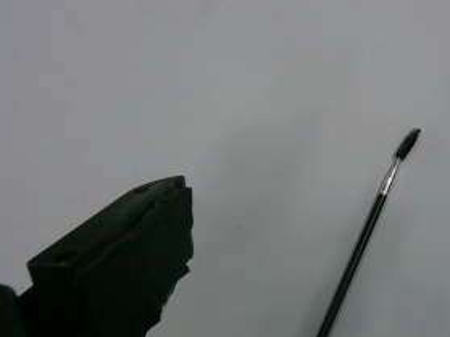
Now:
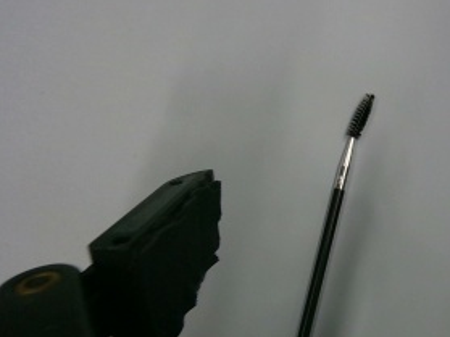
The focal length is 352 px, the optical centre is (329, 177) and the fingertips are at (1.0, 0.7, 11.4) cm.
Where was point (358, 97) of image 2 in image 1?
[406, 131]
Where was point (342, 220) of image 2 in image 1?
[382, 221]
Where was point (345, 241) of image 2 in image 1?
[383, 238]
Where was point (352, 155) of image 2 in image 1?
[396, 171]
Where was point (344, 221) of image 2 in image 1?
[383, 223]
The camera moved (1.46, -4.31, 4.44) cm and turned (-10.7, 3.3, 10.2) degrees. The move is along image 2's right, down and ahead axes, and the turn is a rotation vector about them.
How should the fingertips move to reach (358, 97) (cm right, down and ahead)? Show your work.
Same point in image 1: (406, 131)
Lens distortion: small
Without the rotation = (406, 131) rotated by (10.7, -3.3, -10.2) degrees = (372, 51)
Parallax in y = 51 − 97 = -46 px
Pixels from centre = 51 − 177 = -126 px
Depth = (focal length × move down − pixels from centre × move ahead) / parallax = (352 × (-4.31) − (-126) × 4.44) / (-46) = (-1517.12 − (-559.44)) / (-46) = -957.68 / (-46) = 20.8 cm
Right of the camera = (x − centre x) × depth / focal length = (358 − 329) × 20.8 / 352 = 1.7 cm
Down from the camera = (y − centre y) × depth / focal length = (97 − 177) × 20.8 / 352 = -4.7 cm
Offset = (right, down, depth) − fingertips = (1.7, -4.7, 20.8) − (1.0, 0.7, 11.4) = (0.7, -5.4, 9.4) cm
Between the fingers? no
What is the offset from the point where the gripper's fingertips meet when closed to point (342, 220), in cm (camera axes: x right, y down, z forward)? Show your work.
Same point in image 1: (382, 221)
Lens distortion: small
Without the rotation = (382, 221) rotated by (10.7, -3.3, -10.2) degrees = (362, 147)
Parallax in y = 147 − 220 = -73 px
Pixels from centre = 147 − 177 = -30 px
Depth = (focal length × move down − pixels from centre × move ahead) / parallax = (352 × (-4.31) − (-30) × 4.44) / (-73) = (-1517.12 − (-133.2)) / (-73) = -1383.92 / (-73) = 19.0 cm
Right of the camera = (x − centre x) × depth / focal length = (342 − 329) × 19.0 / 352 = 0.7 cm
Down from the camera = (y − centre y) × depth / focal length = (220 − 177) × 19.0 / 352 = 2.3 cm
Offset = (right, down, depth) − fingertips = (0.7, 2.3, 19.0) − (1.0, 0.7, 11.4) = (-0.3, 1.6, 7.6) cm
Between the fingers? no
